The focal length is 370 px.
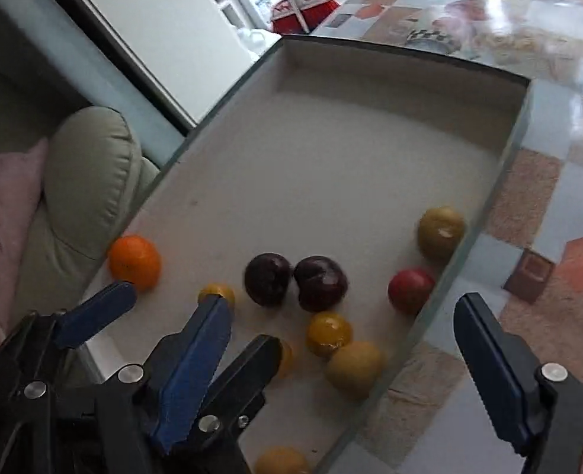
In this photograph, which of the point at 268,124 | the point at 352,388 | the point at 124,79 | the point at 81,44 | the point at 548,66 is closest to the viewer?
the point at 352,388

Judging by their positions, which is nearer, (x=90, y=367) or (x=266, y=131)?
(x=90, y=367)

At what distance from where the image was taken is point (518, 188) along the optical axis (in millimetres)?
171

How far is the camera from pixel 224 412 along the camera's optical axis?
10.7cm

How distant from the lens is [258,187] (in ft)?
0.83

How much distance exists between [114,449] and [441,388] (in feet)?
0.47

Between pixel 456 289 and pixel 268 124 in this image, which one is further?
pixel 268 124

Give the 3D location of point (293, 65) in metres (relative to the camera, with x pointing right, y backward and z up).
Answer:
(-0.001, -0.290, 0.147)

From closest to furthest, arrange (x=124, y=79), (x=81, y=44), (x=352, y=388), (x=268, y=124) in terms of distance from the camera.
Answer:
(x=352, y=388) < (x=268, y=124) < (x=81, y=44) < (x=124, y=79)

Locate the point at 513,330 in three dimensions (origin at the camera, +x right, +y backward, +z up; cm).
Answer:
(10.3, -14.5, -4.6)

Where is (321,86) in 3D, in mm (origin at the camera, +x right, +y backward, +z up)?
(22, -271, 118)

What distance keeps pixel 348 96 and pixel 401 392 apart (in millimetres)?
204

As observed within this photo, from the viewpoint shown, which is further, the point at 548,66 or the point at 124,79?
the point at 124,79

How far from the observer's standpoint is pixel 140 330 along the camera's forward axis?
0.24 metres

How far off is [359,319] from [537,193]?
0.12m

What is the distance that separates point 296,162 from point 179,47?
0.77 meters

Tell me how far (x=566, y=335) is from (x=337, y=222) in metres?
0.14

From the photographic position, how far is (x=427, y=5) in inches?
10.81

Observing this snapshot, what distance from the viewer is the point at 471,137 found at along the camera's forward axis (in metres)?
0.19

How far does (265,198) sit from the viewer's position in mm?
245

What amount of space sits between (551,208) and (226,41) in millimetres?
950

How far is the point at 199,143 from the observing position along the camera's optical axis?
0.27m

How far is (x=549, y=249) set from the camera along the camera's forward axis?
0.15 meters
